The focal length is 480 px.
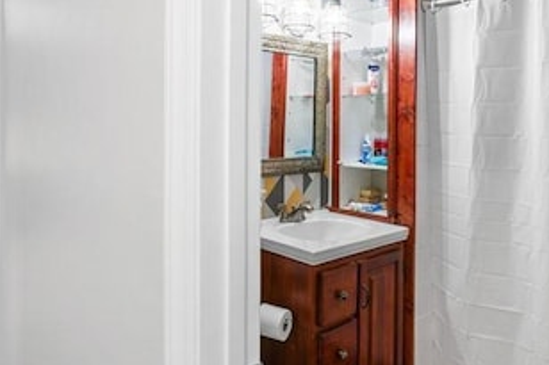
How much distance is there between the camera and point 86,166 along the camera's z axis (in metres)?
0.95

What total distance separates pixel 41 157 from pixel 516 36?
1843 mm

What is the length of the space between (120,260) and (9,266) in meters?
0.82

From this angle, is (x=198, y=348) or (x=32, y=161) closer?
(x=198, y=348)

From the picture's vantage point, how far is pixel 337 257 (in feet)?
6.07

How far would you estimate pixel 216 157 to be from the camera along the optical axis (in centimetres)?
66

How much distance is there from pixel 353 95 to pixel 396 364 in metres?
1.28

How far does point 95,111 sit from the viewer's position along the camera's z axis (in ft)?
2.95

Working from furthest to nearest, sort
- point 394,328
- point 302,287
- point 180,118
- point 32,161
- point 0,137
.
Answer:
point 394,328 → point 302,287 → point 0,137 → point 32,161 → point 180,118

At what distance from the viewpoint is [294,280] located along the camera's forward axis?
6.08 feet

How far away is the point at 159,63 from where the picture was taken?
2.29 ft

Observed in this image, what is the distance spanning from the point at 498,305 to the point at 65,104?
1.91 metres

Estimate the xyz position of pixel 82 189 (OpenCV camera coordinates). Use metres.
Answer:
(-0.40, 0.01, 0.97)

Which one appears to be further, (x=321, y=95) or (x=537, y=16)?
(x=321, y=95)

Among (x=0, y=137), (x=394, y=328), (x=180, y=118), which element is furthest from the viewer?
(x=394, y=328)

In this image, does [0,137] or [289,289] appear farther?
[289,289]

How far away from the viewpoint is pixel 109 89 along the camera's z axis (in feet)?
2.77

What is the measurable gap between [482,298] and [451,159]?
0.60 metres

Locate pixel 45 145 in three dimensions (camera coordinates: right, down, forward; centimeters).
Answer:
(-57, -10, 115)

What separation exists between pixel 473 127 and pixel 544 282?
667 millimetres

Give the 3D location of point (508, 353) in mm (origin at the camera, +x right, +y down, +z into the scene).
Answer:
(953, 689, 2132)

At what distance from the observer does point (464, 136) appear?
216 centimetres

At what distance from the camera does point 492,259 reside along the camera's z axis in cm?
214
